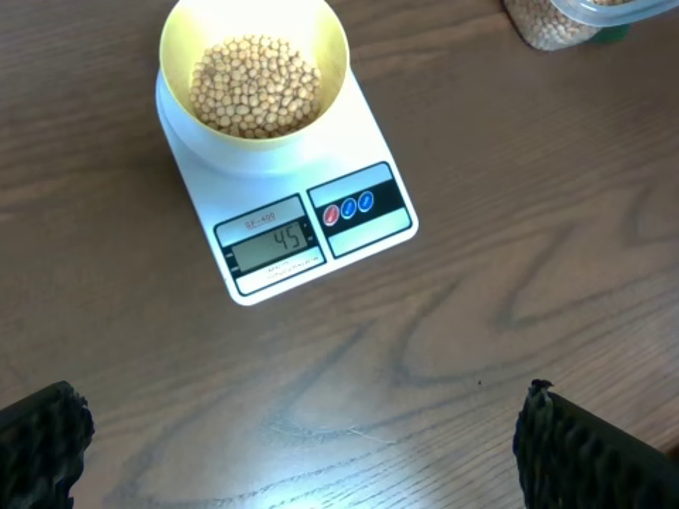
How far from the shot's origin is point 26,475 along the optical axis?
76mm

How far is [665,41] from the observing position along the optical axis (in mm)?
448

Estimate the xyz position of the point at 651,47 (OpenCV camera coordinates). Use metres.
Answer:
(0.289, -0.193, 0.445)

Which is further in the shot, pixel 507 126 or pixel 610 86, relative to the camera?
pixel 610 86

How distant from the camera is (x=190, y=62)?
30.4cm

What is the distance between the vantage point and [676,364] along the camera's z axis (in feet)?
1.271

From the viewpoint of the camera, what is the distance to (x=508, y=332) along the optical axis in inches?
14.45

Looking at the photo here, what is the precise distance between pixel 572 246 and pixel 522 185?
6.4cm

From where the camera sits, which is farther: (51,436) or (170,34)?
(170,34)

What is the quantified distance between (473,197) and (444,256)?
0.057m

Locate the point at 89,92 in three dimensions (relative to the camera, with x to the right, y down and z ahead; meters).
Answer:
(-0.194, -0.126, 0.343)

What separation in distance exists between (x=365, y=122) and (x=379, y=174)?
0.042 metres

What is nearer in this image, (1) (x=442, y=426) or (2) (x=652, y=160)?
(1) (x=442, y=426)

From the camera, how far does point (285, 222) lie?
33.0 centimetres

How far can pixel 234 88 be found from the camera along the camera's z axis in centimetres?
30.9

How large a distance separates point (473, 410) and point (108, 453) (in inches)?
10.32

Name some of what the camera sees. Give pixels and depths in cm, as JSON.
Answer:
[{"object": "pale yellow round bowl", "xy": [176, 51], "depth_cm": 28.6}, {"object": "white digital kitchen scale", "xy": [378, 243], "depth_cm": 34.4}]

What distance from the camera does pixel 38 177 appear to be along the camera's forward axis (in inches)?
12.77
